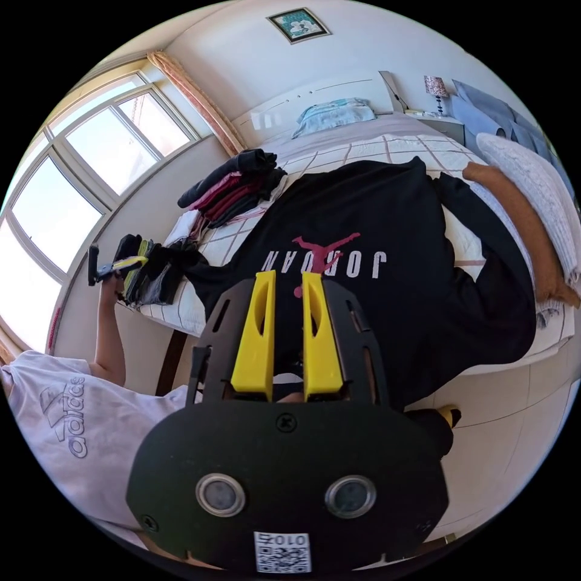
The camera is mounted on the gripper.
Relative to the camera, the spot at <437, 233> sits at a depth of 23.6 cm.
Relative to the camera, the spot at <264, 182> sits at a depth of 53.8 cm.
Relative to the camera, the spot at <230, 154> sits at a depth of 159.5 cm.
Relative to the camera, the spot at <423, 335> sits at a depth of 20.8 cm.
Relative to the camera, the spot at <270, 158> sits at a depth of 55.8 cm.
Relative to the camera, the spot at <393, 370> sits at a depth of 21.7 cm.
